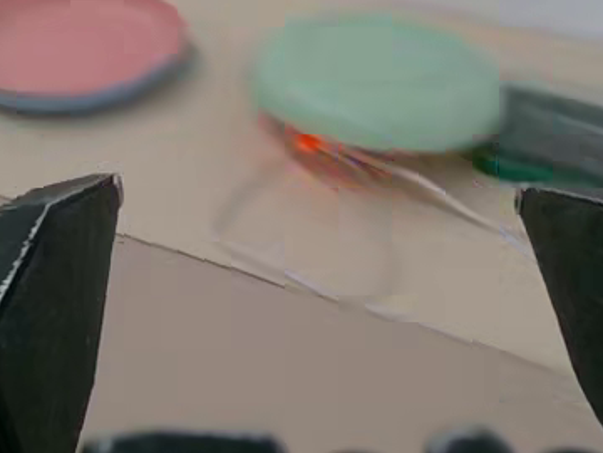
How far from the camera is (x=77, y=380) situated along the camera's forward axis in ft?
0.264

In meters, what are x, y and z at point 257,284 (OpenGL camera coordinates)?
(-0.025, -0.032, -0.380)

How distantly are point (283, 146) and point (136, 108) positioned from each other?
122mm

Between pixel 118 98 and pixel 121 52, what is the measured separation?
0.066 meters

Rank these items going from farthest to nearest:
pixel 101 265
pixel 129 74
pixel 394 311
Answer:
pixel 129 74 > pixel 394 311 > pixel 101 265

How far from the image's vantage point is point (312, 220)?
0.421 m

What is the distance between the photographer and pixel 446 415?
326 millimetres

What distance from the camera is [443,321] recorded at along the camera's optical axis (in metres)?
0.369

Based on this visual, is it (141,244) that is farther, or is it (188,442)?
(141,244)

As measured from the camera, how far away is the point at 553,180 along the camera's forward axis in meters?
0.440

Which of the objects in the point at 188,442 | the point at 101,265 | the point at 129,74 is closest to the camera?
the point at 188,442

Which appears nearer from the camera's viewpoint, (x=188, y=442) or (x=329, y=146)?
(x=188, y=442)

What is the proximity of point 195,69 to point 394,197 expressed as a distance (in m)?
0.216

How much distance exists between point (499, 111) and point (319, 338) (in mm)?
206

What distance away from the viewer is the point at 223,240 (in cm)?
40.3

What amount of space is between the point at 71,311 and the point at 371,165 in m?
0.395

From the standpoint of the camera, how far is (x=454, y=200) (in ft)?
1.439

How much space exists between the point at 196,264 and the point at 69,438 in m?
0.313

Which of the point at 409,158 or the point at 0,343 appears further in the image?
the point at 409,158

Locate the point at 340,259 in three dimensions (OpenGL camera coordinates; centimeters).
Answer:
(2.3, -1.9, -39.7)

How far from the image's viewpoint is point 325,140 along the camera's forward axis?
0.428 m

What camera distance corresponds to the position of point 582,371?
93mm

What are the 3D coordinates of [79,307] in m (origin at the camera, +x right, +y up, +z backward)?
(-0.027, -0.010, -0.081)
